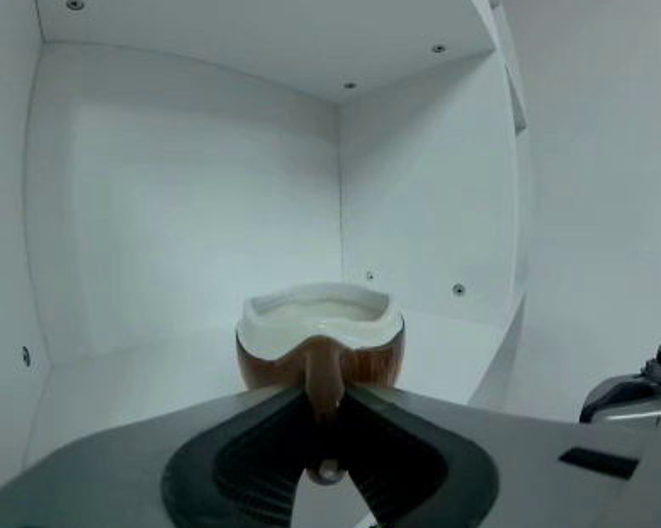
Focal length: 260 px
real distance the spot at (203,223) to the spot at (170,331) (metres) = 0.122
the spot at (286,238) observed depth (metres) = 0.339
Distance (the spot at (112,418), the spot at (486,175)) (metres) = 0.388
the spot at (357,61) depth (metres) = 0.257
distance from the spot at (357,61) to the spot at (286,238) (metres) = 0.241
measured depth of the spot at (170,331) (metres) = 0.243
